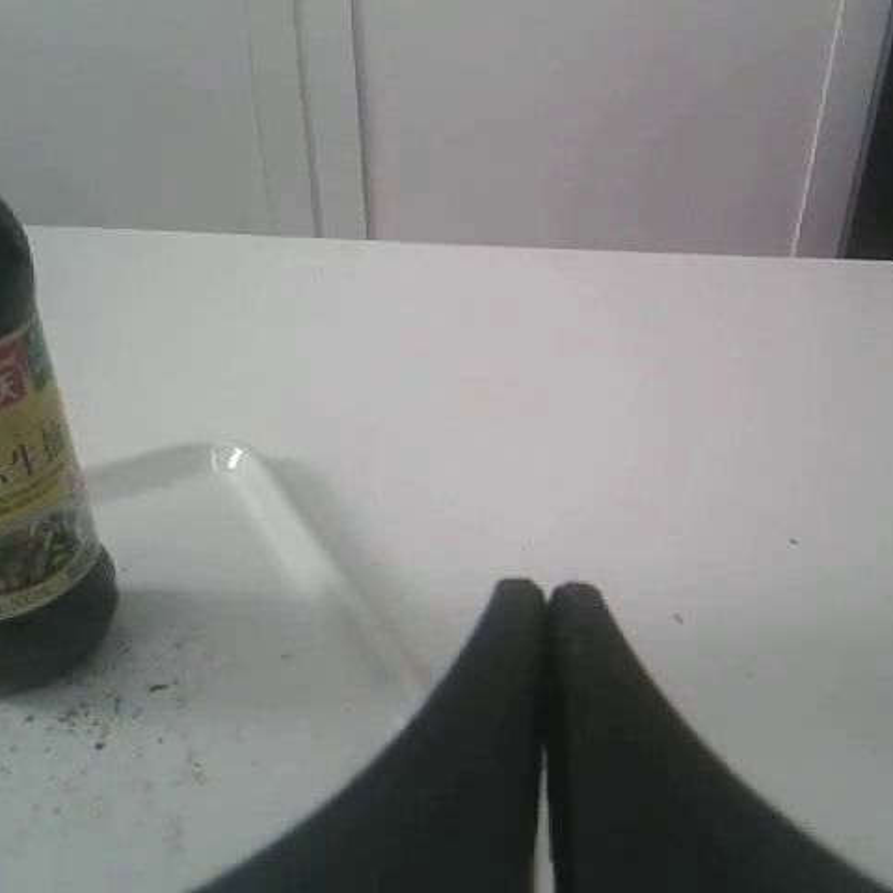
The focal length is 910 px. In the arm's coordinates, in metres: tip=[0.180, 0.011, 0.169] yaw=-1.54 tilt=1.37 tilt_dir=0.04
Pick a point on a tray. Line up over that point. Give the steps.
Tray: at (244, 683)
Where the gripper would land: below the picture
Gap right in the picture ≈ -0.111 m
Gap up in the picture ≈ 0.144 m
Picture right, in the arm's axes = (cos(yaw), sin(yaw)) = (cos(-1.54), sin(-1.54)) = (0.031, -1.000)
Picture up, in the arm's axes = (-sin(yaw), cos(yaw)) = (1.000, 0.031)
Move = gap right × picture right + gap up × picture up = -0.111 × (0.031, -1.000) + 0.144 × (1.000, 0.031) = (0.141, 0.115) m
New position = tip + move = (0.180, 0.011) + (0.141, 0.115) = (0.321, 0.126) m
Length of the move = √(0.141² + 0.115²) = 0.182 m
Lined up before the move (within 0.02 m)? 0.182 ≥ 0.02, so no
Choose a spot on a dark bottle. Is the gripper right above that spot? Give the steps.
Dark bottle: at (34, 575)
Where the gripper would land: below the picture
Gap right in the picture ≈ -0.169 m
Gap up in the picture ≈ 0.142 m
Picture right, in the arm's axes = (cos(yaw), sin(yaw)) = (cos(-1.54), sin(-1.54)) = (0.031, -1.000)
Picture up, in the arm's axes = (-sin(yaw), cos(yaw)) = (1.000, 0.031)
Move = gap right × picture right + gap up × picture up = -0.169 × (0.031, -1.000) + 0.142 × (1.000, 0.031) = (0.137, 0.173) m
New position = tip + move = (0.180, 0.011) + (0.137, 0.173) = (0.317, 0.184) m
Length of the move = √(0.137² + 0.173²) = 0.221 m
Lined up (within 0.02 m)? 0.221 ≥ 0.02, so no
